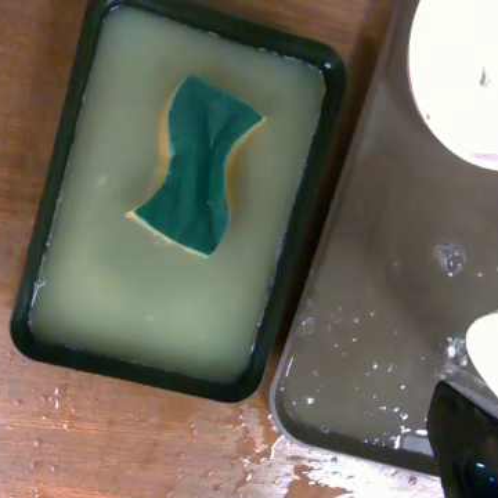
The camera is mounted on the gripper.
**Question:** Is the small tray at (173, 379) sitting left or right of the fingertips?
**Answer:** In this image, the small tray at (173, 379) sits on the gripper's left.

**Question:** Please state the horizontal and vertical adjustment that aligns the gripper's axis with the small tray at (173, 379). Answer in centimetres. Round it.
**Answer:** The in-plane displacement from the gripper axis to the small tray at (173, 379) amounts to 3 cm left and 18 cm down.

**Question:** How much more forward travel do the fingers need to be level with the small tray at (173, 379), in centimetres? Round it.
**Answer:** For the fingertips to be even with the small tray at (173, 379), the arm must advance 21 cm.

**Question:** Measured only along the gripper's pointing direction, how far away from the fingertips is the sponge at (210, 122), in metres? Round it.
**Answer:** The along-axis distance from the fingertips to the sponge at (210, 122) works out to 0.27 m.

